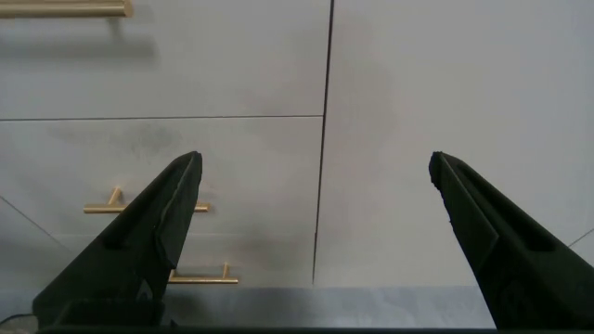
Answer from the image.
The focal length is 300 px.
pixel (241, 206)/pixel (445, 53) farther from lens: pixel (241, 206)
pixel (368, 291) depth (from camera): 74.0 centimetres
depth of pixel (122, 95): 26.6 centimetres
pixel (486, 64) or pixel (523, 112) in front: pixel (486, 64)
